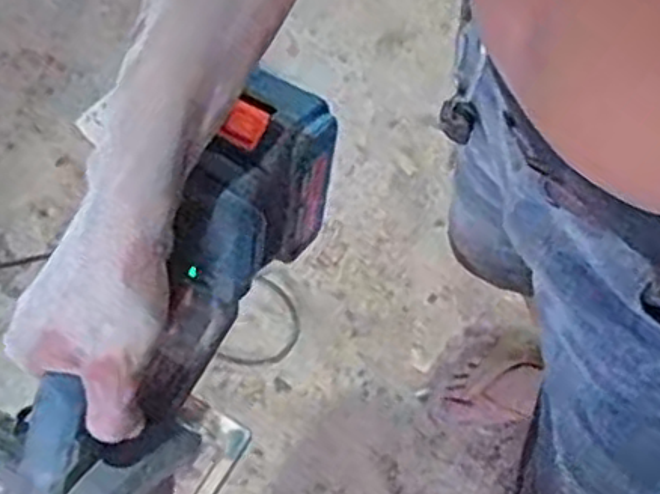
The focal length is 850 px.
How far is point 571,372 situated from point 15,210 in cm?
123.3

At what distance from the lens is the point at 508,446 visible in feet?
4.337

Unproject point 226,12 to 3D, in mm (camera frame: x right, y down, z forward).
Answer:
(-49, -111, 417)

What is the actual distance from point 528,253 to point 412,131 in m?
1.045

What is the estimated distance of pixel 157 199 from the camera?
0.425 metres

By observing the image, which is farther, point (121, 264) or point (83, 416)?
point (83, 416)

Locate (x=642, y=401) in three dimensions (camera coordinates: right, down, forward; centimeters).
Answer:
(20.7, 10.2, 54.5)

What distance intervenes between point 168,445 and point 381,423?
2.856ft

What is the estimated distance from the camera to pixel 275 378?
4.539ft

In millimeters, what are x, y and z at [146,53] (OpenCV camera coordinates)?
(-86, -90, 412)

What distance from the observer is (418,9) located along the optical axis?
167.0cm

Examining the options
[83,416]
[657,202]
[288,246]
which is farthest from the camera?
[288,246]

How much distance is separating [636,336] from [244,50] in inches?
11.76

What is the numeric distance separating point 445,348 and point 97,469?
38.50 inches

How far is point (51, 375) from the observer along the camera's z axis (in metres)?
0.458

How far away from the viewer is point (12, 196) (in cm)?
158.7

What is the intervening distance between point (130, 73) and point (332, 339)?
1044 millimetres

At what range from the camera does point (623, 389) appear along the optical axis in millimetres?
552

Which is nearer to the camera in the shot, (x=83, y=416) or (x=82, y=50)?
(x=83, y=416)

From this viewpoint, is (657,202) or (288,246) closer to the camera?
(657,202)

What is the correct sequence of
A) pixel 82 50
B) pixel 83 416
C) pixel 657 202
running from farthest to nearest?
pixel 82 50 → pixel 83 416 → pixel 657 202

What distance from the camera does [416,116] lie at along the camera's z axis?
1628 millimetres

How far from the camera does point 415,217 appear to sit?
152.4cm
